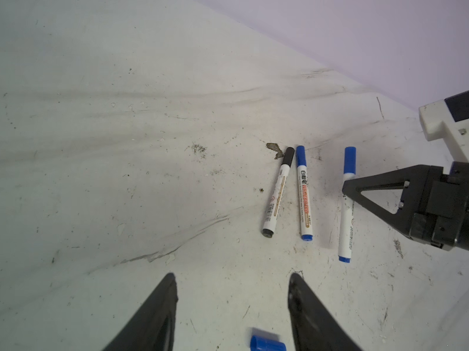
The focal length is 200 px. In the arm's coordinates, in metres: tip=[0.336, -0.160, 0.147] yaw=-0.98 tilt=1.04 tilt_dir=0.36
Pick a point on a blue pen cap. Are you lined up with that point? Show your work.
Blue pen cap: at (350, 150)
Going straight down, the gripper lands at: (185, 291)
Offset right in the picture ~ 0.191 m
Offset up in the picture ~ 0.157 m
Picture right, in the arm's axes = (cos(yaw), sin(yaw)) = (cos(-0.98), sin(-0.98)) = (0.557, -0.830)
Picture up, in the arm's axes = (-sin(yaw), cos(yaw)) = (0.830, 0.557)
Move = offset right * picture right + offset up * picture up = 0.191 * (0.557, -0.830) + 0.157 * (0.830, 0.557) = (0.237, -0.071) m
Target = tip + move = (0.336, -0.160) + (0.237, -0.071) = (0.573, -0.231) m
Distance to move = sqrt(0.237**2 + (-0.071)**2) = 0.247 m
Lined up (within 0.02 m)? 0.247 >= 0.02, so no
